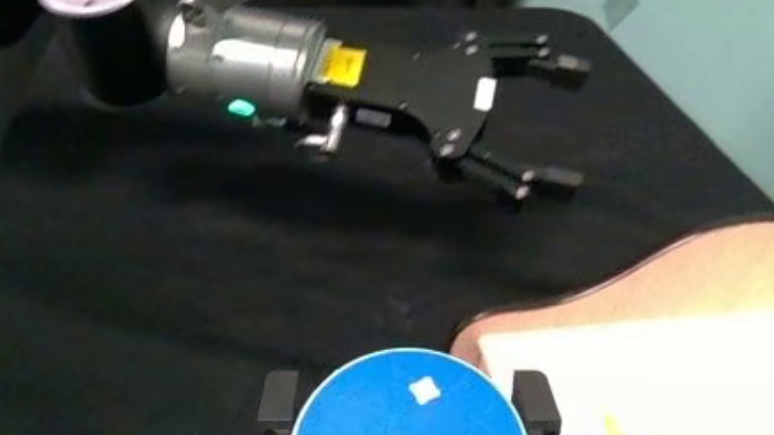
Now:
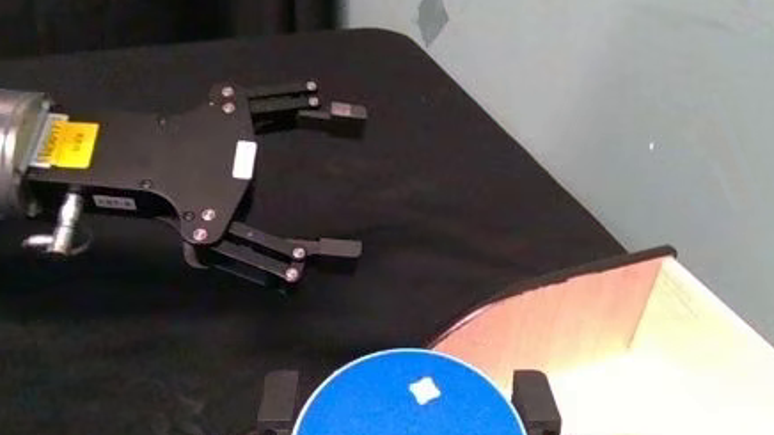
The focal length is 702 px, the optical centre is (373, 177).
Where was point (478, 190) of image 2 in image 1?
[658, 165]
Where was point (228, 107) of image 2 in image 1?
[470, 50]
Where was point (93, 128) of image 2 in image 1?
[360, 55]
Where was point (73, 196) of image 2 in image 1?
[342, 108]
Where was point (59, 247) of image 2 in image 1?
[330, 148]
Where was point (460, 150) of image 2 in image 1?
[641, 127]
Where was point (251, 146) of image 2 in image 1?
[491, 83]
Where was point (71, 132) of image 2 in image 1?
[343, 56]
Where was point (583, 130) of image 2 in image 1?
[773, 118]
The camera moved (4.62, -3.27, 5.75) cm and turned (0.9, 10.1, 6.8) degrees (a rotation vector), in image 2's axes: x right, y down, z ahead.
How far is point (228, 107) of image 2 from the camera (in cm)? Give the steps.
In image 1: (470, 50)
Lens distortion: small
Corrected for the turn = (470, 50) rotated by (-0.9, -10.1, -6.8) degrees = (331, 59)
Parallax in x = 331 − 228 = 103 px
Pixels from centre = 331 − 373 = -42 px
Depth = (focal length × move right − pixels from centre × move ahead) / parallax = (702 × 4.62 − (-42) × 5.75) / 103 = (3243.24 − (-241.5)) / 103 = 3484.74 / 103 = 33.8 cm
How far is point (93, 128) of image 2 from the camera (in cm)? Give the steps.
In image 1: (360, 55)
Lens distortion: small
Corrected for the turn = (360, 55) rotated by (-0.9, -10.1, -6.8) degrees = (221, 74)
Parallax in x = 221 − 93 = 128 px
Pixels from centre = 221 − 373 = -152 px
Depth = (focal length × move right − pixels from centre × move ahead) / parallax = (702 × 4.62 − (-152) × 5.75) / 128 = (3243.24 − (-874)) / 128 = 4117.24 / 128 = 32.2 cm
